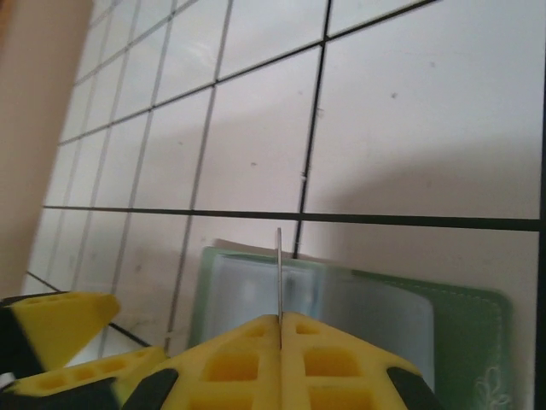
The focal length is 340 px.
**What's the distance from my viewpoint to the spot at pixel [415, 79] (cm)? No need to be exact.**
15 centimetres

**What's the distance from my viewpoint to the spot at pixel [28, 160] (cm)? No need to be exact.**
54 centimetres

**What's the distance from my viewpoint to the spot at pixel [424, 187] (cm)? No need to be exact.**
13 centimetres

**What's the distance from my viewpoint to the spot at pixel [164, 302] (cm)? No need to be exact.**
24 centimetres

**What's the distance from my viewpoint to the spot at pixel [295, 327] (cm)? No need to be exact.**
8 centimetres

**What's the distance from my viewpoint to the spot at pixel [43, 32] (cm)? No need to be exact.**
57 centimetres

